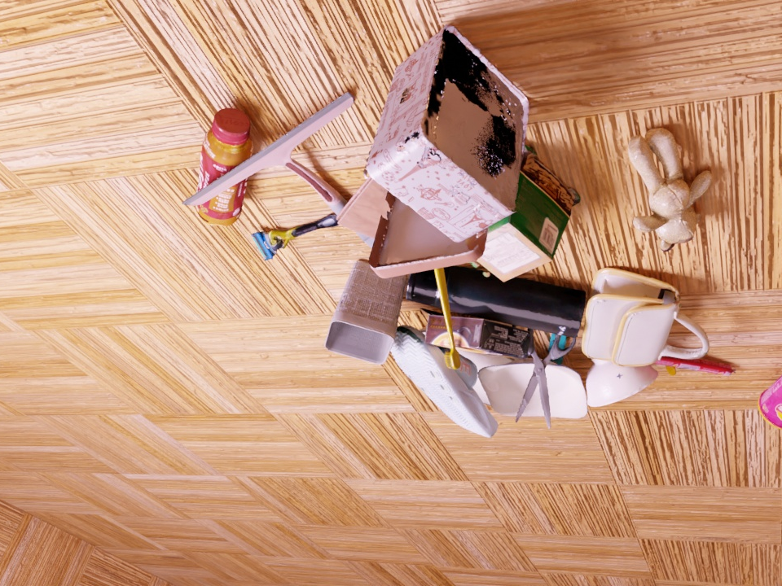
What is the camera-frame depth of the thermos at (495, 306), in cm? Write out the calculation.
Edges: (408, 281), (584, 314)
True span parallel to the image plane ≈ 25.1 cm
Span in the image = sqrt((584 - 408)^2 + (314 - 281)^2) = 179 px
Focal length ≈ 750 px
Depth = focal length * true span / span in the image = 750 * 25.1 / 179 = 105.2 cm
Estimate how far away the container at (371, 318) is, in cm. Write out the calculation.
Edges: (365, 260), (338, 353)
True span parallel to the image plane ≈ 13.9 cm
Span in the image = sqrt((365 - 338)^2 + (353 - 260)^2) = 97 px
Depth = focal length * true span / span in the image = 750 * 13.9 / 97 = 107.5 cm
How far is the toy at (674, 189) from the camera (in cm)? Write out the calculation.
Edges: (658, 127), (668, 251)
True span parallel to the image plane ≈ 13.9 cm
Span in the image = sqrt((668 - 658)^2 + (251 - 127)^2) = 124 px
Depth = focal length * true span / span in the image = 750 * 13.9 / 124 = 84.1 cm
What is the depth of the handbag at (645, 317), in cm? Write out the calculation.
Edges: (581, 343), (709, 343)
True span parallel to the image plane ≈ 17.7 cm
Span in the image = 709 - 581 = 128 px
Depth = focal length * true span / span in the image = 750 * 17.7 / 128 = 103.7 cm
